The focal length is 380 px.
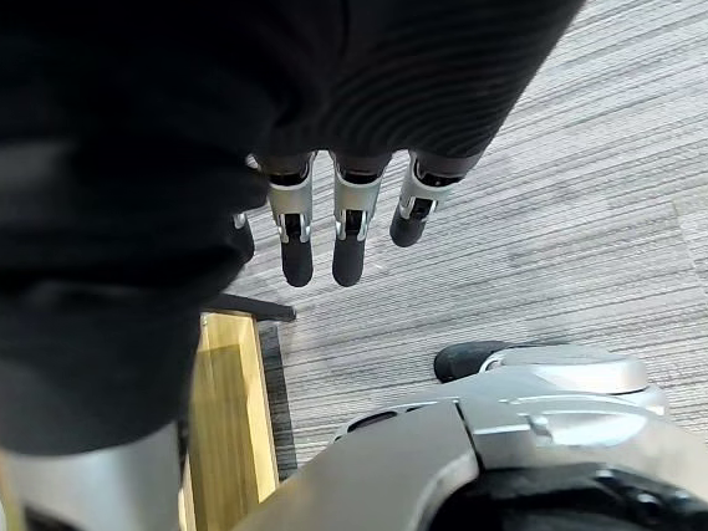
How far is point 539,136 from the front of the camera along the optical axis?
0.535 metres

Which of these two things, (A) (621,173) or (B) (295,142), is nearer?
(B) (295,142)

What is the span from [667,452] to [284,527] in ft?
0.315

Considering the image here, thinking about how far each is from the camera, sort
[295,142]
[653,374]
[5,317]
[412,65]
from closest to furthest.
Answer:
[5,317] < [412,65] < [295,142] < [653,374]

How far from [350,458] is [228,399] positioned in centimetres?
51.8

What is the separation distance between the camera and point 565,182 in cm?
51.3

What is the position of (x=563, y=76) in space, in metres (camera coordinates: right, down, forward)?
(0.278, -0.252, 0.536)

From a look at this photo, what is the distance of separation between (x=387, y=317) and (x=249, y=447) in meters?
0.276

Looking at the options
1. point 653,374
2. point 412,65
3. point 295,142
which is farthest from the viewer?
point 653,374

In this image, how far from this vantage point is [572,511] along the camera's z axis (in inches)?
2.87

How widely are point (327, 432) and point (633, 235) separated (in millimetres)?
491

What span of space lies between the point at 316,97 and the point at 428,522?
81 millimetres

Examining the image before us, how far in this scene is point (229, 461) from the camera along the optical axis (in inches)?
19.90

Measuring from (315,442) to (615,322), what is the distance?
44.5 centimetres

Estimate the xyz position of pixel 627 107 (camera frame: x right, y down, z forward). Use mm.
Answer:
(341, -197, 502)

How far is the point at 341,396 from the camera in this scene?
1.880ft

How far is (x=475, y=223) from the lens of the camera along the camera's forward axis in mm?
545

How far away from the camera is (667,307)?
454 mm

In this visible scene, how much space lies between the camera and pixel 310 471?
0.209 ft

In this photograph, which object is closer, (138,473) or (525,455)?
(138,473)

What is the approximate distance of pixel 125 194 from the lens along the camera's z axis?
4.2 centimetres

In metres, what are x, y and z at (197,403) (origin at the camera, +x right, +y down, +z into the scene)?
(-0.233, 0.206, 0.527)

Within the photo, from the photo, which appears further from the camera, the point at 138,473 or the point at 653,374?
the point at 653,374
